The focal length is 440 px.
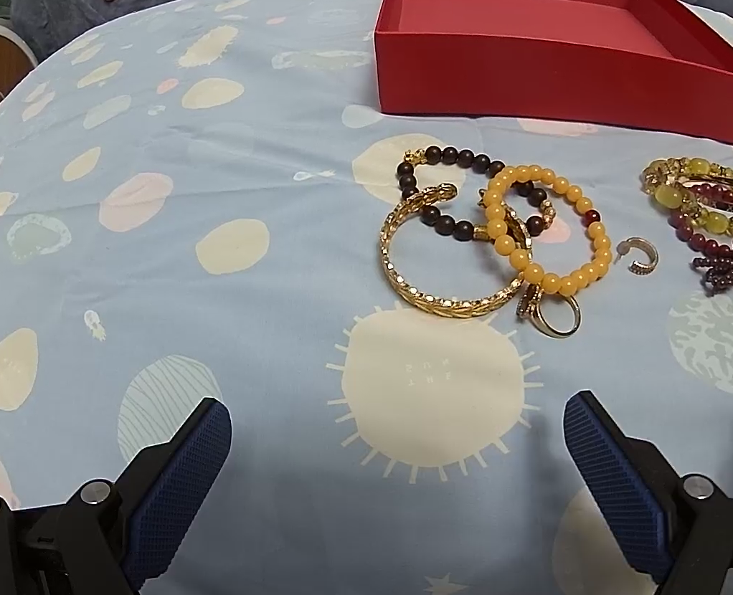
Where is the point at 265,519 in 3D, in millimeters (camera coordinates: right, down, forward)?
(-32, 69, 122)

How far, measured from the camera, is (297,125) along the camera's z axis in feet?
0.76

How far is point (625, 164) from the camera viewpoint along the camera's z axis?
192 millimetres

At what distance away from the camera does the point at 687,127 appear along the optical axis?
19.7 cm

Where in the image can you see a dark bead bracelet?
(444, 158)

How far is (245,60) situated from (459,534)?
0.33m

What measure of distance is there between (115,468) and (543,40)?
263 mm

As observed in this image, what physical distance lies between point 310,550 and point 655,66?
0.26 metres

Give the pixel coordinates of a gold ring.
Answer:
(559, 317)

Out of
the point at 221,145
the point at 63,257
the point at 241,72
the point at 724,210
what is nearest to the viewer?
the point at 724,210

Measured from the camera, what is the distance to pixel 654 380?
13.1 centimetres

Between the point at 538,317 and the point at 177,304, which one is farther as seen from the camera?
the point at 177,304

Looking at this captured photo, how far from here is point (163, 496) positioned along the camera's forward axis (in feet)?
0.26

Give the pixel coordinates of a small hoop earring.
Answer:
(641, 256)

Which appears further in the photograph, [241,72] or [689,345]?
[241,72]

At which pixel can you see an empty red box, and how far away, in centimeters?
[559, 44], 17.6 centimeters

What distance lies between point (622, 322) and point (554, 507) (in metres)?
0.07

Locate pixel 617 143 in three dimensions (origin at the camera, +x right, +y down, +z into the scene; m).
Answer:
(0.136, -0.083, 0.202)

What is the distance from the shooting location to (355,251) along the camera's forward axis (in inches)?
6.97

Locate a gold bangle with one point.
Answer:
(437, 294)

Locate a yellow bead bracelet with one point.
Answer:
(544,230)

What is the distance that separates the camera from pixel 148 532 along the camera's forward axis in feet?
0.23

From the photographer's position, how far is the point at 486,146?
0.673 feet
